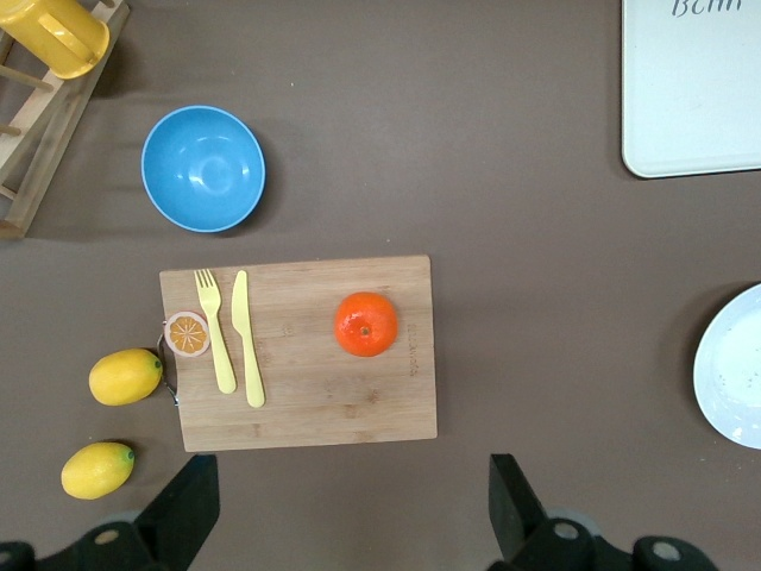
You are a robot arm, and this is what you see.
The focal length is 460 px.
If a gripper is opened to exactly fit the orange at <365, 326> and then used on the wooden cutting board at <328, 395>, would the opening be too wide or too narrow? too narrow
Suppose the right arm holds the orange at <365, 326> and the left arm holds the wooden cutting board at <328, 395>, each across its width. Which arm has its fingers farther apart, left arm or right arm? left arm
